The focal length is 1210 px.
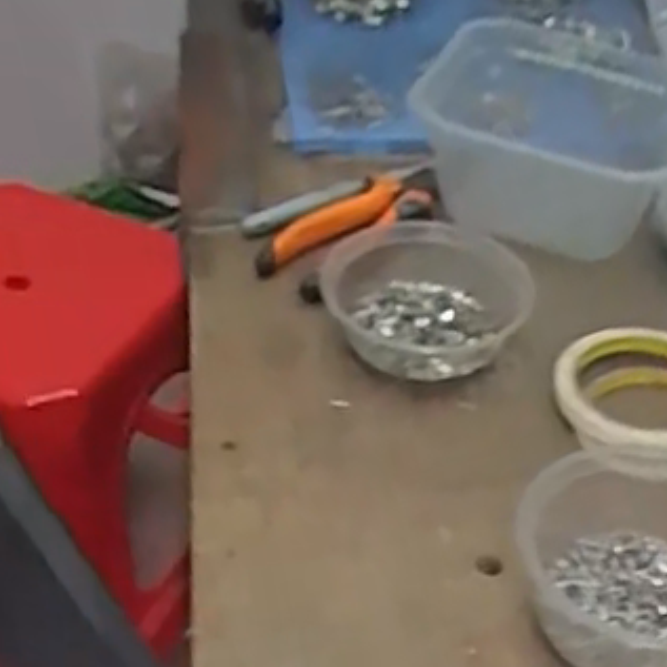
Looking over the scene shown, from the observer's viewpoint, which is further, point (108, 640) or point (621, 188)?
point (108, 640)

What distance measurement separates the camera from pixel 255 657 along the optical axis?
0.52 meters

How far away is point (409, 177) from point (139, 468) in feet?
2.60

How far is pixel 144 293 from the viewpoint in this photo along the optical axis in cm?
113.7

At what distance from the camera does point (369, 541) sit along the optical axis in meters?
0.57

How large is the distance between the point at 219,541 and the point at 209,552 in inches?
0.40

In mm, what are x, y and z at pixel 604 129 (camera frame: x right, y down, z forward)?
(197, -148, 882)

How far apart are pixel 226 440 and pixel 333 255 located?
0.486 ft

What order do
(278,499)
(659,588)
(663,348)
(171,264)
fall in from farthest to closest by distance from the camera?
(171,264) → (663,348) → (278,499) → (659,588)

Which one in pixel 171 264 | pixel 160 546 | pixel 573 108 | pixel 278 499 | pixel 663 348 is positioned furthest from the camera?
pixel 160 546

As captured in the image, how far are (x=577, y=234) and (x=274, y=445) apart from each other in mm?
271

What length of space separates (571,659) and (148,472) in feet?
3.38

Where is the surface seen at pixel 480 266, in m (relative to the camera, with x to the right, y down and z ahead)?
(0.085, -0.039, 0.701)

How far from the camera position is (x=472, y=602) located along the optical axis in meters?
0.54

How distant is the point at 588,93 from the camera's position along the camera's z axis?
850 millimetres

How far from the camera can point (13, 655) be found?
3.104 ft

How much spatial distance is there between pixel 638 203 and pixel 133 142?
115.6 centimetres

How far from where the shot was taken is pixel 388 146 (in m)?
0.84

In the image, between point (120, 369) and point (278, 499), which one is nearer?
point (278, 499)

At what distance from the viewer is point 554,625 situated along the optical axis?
0.51 m

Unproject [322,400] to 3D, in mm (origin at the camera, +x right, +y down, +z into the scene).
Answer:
(-6, 36, 651)

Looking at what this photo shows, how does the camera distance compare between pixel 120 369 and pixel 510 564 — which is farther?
pixel 120 369

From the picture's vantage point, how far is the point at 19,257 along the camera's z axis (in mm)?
1149
